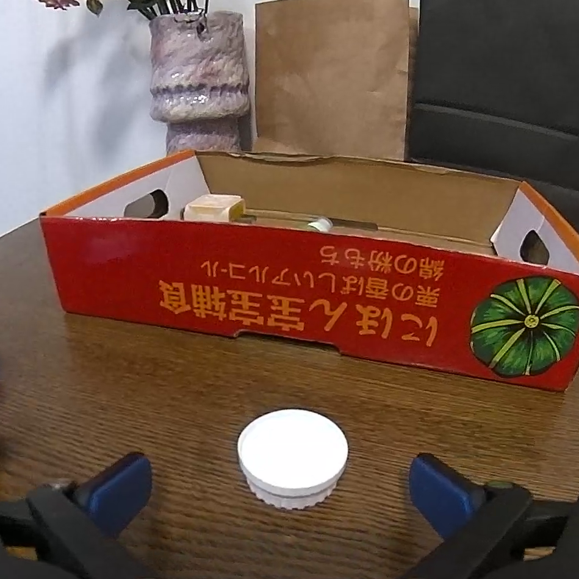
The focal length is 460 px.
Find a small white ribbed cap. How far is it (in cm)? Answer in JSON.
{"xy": [293, 463], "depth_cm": 16.1}
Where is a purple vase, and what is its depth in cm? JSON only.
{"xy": [198, 80], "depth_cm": 47.3}
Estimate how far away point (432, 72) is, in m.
0.399
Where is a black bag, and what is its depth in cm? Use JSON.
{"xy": [526, 75], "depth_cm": 36.2}
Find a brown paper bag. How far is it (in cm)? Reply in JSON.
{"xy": [332, 75], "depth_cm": 47.3}
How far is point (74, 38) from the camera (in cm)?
59.4
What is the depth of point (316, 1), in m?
0.436
